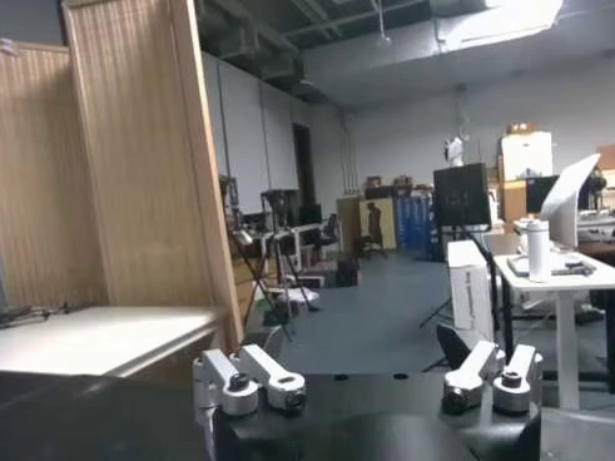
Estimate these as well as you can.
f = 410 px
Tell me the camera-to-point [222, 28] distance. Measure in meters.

6.50 m

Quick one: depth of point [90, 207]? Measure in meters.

2.21 m

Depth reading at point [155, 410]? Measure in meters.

0.74 m

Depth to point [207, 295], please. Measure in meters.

1.82 m

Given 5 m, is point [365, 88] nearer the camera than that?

no

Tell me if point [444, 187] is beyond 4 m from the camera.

no

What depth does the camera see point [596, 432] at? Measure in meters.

0.50 m

